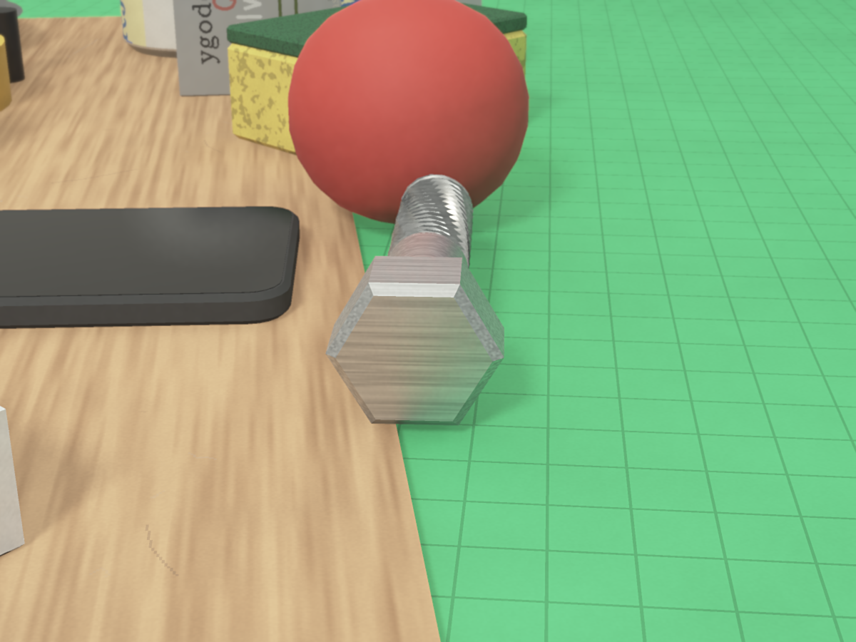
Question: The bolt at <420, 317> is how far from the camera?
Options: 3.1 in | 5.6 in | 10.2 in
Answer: 10.2 in

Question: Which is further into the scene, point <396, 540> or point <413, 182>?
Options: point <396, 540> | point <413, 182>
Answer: point <413, 182>

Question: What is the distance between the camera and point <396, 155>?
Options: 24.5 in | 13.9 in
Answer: 13.9 in

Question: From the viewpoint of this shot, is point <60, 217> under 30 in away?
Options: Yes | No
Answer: Yes

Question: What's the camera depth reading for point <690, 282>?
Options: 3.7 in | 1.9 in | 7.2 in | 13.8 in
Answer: 13.8 in

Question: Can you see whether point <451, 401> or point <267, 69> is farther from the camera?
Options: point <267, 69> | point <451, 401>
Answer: point <267, 69>

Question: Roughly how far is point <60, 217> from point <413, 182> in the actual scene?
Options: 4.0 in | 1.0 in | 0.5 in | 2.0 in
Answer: 4.0 in

